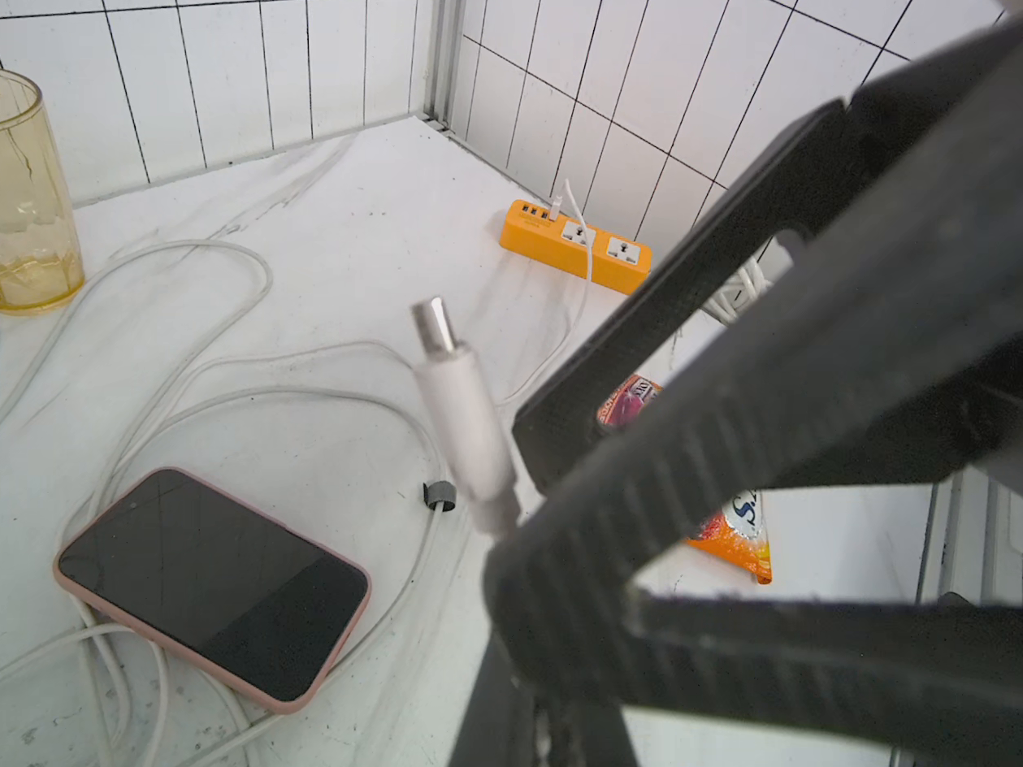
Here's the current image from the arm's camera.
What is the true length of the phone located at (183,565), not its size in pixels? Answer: About 14.2 centimeters.
